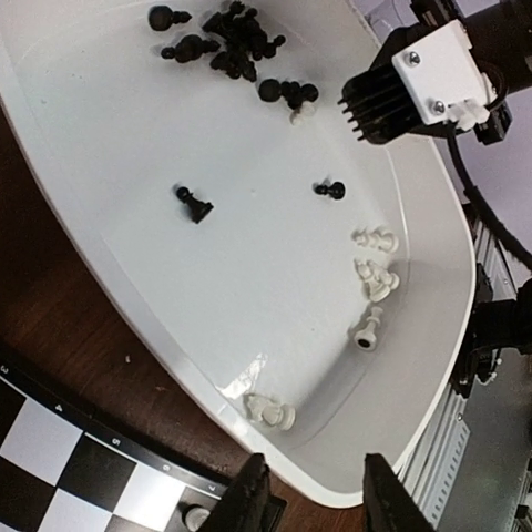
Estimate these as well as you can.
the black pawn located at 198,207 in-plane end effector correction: 7.2 centimeters to the left / 3.6 centimeters up
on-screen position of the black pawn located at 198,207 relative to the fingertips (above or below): above
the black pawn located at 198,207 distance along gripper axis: 15.0 centimeters
